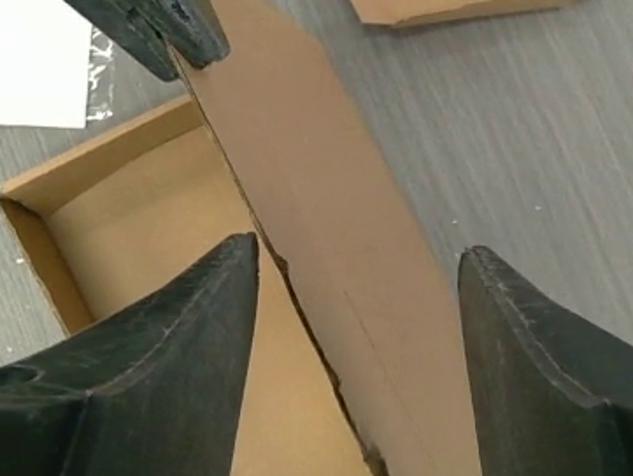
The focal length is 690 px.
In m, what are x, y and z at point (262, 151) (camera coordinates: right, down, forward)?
(-0.013, -0.021, 0.163)

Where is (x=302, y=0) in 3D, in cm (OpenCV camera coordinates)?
(-0.9, -15.2, 43.1)

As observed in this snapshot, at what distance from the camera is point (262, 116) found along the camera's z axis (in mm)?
176

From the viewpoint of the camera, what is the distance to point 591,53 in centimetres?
44.9

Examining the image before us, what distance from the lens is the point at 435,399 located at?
20.5cm

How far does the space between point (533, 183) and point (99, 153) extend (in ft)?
0.877

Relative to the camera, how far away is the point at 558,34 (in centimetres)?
44.8

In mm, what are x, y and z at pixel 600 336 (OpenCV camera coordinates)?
(39, 13, 92)

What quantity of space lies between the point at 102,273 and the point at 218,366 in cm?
31.9

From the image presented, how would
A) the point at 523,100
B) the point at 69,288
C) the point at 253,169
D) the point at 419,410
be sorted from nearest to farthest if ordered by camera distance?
the point at 253,169, the point at 419,410, the point at 69,288, the point at 523,100

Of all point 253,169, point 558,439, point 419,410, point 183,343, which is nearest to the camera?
point 558,439

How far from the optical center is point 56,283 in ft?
1.276

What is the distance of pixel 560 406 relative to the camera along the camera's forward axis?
0.071m

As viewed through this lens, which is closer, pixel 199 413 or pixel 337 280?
pixel 199 413

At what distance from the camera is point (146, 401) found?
0.078 metres

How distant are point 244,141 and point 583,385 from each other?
0.329 ft

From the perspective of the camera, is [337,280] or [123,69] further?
[123,69]

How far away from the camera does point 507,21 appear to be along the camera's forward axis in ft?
1.460

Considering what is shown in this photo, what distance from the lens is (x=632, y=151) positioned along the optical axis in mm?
449

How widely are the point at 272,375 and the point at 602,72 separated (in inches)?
11.62

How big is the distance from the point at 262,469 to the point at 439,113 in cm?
24.2

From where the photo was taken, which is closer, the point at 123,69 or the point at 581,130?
the point at 123,69

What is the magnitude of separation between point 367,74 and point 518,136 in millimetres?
108
